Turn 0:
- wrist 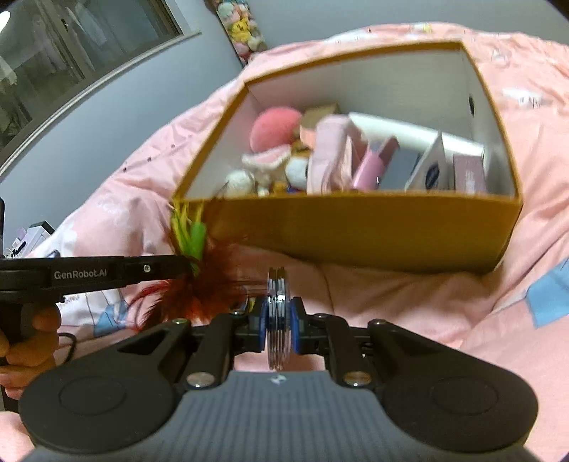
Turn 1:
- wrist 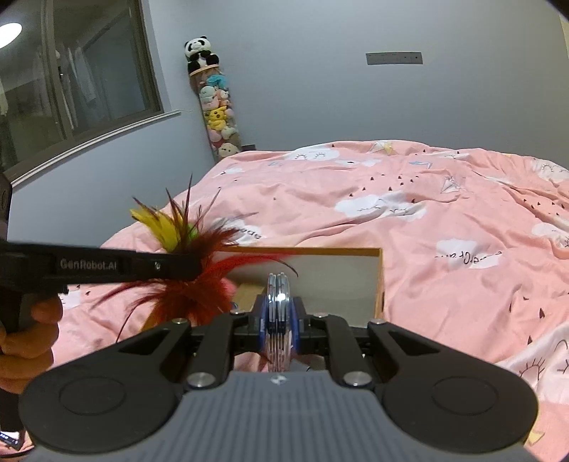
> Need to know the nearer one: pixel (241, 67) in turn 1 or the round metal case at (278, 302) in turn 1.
The round metal case at (278, 302) in turn 1
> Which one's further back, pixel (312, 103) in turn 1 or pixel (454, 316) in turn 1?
Pixel (312, 103) in turn 1
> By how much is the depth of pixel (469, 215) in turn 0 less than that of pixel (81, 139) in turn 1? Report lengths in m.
1.049m
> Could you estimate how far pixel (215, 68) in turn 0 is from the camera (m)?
1.646m
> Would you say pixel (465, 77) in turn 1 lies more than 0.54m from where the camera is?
Yep
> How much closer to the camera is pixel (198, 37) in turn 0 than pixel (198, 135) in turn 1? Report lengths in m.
0.538m
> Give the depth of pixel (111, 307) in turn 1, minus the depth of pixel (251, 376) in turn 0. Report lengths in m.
0.301m
